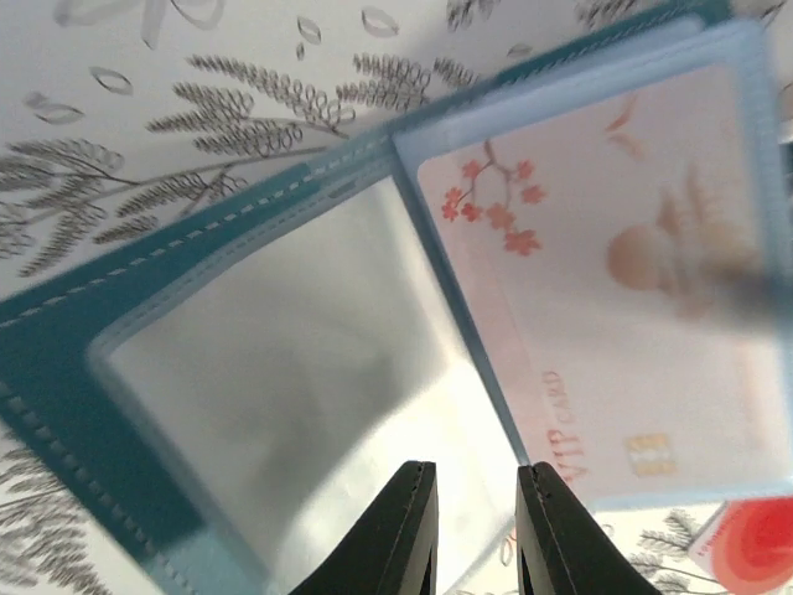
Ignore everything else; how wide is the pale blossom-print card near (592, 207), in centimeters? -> 5.5
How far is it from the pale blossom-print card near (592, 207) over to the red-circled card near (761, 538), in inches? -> 6.0
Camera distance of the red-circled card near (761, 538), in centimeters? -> 18.2
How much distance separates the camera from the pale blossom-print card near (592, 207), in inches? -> 3.7
